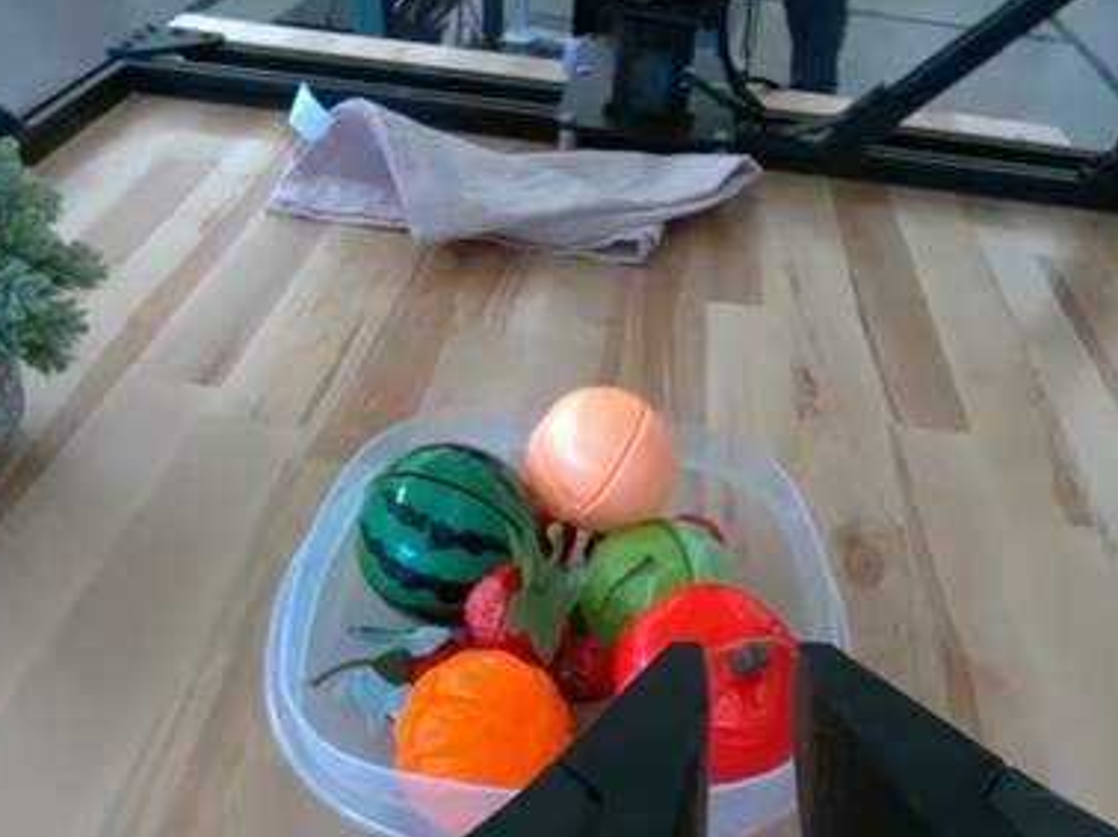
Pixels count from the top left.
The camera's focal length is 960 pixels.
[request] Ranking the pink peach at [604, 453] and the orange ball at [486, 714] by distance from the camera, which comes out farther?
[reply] the pink peach
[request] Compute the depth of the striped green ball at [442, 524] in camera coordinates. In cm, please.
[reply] approximately 30.5 cm
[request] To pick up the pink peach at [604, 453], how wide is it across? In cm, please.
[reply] approximately 5.2 cm
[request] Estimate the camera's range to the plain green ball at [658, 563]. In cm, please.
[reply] approximately 29.7 cm
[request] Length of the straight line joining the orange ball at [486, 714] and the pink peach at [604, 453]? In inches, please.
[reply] approximately 3.8 in
